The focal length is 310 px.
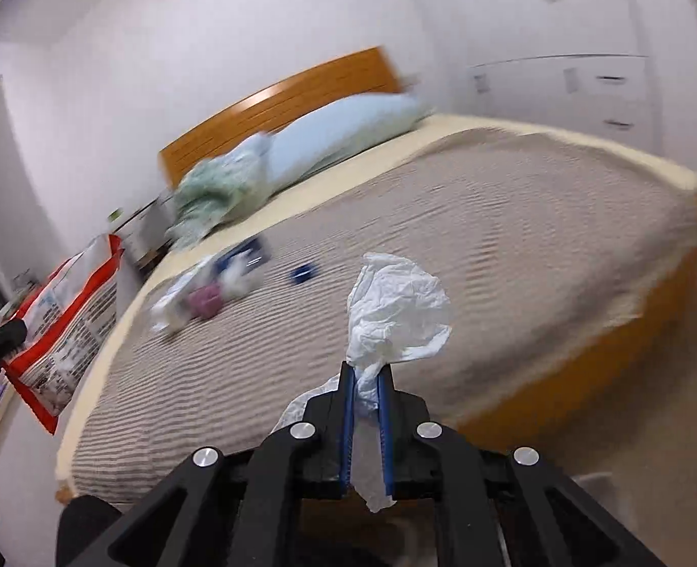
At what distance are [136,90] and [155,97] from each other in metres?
0.18

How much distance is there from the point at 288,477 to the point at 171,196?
2401 mm

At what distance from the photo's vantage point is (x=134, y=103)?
1577mm

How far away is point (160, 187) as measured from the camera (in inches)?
75.87

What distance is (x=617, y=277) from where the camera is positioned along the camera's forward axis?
1.026 feet

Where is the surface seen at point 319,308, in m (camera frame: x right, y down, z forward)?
(-0.047, 0.040, 0.496)

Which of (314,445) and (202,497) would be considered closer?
(202,497)

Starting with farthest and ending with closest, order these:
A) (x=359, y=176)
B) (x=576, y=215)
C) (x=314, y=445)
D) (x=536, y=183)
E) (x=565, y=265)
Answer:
1. (x=359, y=176)
2. (x=536, y=183)
3. (x=576, y=215)
4. (x=565, y=265)
5. (x=314, y=445)

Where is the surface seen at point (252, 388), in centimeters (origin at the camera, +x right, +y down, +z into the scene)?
(-13.7, 14.6, 40.8)

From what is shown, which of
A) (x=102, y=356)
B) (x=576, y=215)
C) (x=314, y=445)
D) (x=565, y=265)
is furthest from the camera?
(x=102, y=356)

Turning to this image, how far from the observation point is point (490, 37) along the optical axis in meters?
1.23

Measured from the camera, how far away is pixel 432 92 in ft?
6.61

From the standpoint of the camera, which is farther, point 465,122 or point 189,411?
point 465,122

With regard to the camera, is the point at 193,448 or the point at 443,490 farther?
the point at 193,448

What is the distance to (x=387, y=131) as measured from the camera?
141.6 centimetres

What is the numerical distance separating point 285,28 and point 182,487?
2.43 metres

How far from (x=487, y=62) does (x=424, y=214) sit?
5.217 feet

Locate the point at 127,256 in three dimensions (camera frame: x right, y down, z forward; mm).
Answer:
(-1624, -204, 1866)

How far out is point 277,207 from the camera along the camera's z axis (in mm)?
1211

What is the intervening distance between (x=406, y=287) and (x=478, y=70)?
2.14 meters

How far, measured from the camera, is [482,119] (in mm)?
1184

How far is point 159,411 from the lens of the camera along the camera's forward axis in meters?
0.44

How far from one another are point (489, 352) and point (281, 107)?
6.772ft
